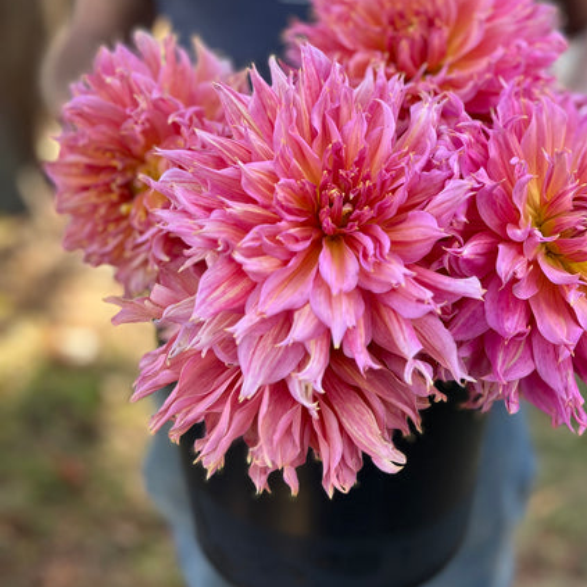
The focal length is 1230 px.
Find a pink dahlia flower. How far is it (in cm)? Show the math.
Pixel: (308, 271)
Edge pixels: (292, 487), (337, 67)
Size in pixels = √((337 − 292)² + (487 − 67)²) = 422 px
Actual size ≈ 29.7 cm
Depth = focal length × actual size ÷ size in pixels = 1230 × 29.7 ÷ 422 = 86.6 cm
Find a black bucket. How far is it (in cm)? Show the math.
Pixel: (342, 525)
Edge pixels: (203, 550), (472, 489)
Size in pixels = √((472 − 203)² + (550 − 489)²) = 276 px
Actual size ≈ 23.3 cm
Depth = focal length × actual size ÷ size in pixels = 1230 × 23.3 ÷ 276 = 103.8 cm
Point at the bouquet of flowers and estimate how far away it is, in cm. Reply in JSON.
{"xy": [382, 218], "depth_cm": 86.4}
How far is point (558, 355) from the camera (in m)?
0.876
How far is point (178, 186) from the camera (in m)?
0.869
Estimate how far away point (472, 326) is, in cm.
88.0
